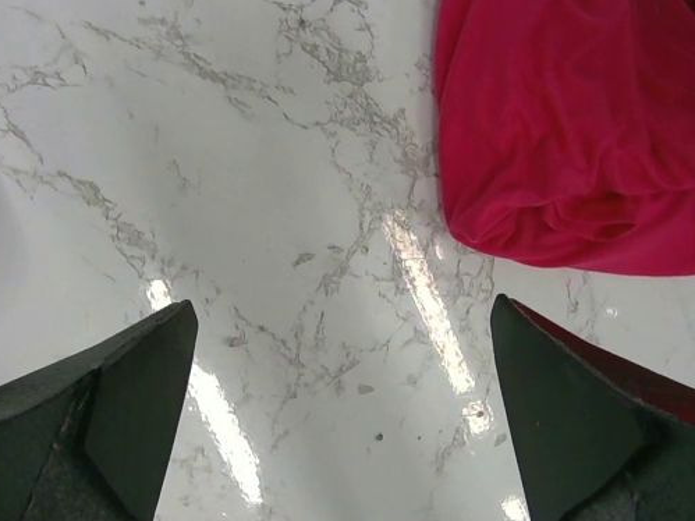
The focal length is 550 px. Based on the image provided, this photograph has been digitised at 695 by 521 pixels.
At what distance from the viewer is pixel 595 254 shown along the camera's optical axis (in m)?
0.354

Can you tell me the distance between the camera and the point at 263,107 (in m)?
0.317

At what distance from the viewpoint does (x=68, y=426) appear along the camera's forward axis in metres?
0.083

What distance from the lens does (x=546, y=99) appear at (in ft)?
1.022

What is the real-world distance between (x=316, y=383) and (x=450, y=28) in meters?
0.230

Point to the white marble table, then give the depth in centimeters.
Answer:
(172, 116), 30.6 centimeters

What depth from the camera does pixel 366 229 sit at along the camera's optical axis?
0.338 meters

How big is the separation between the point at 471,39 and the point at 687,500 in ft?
0.939

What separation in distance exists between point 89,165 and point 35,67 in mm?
58

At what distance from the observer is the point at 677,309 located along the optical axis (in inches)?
15.65

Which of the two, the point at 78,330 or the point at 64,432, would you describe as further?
the point at 78,330

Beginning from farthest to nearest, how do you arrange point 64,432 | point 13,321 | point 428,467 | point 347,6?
point 428,467 → point 347,6 → point 13,321 → point 64,432

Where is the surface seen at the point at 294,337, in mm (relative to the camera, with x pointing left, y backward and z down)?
(32, -333, 47)

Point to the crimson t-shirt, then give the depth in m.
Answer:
(588,89), 0.318 m

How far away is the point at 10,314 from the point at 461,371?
10.63 inches

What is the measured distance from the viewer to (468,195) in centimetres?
32.7

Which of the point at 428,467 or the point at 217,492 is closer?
the point at 217,492

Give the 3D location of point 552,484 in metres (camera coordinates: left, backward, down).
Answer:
(-0.040, -0.108, 0.044)

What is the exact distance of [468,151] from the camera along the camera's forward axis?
1.060 feet
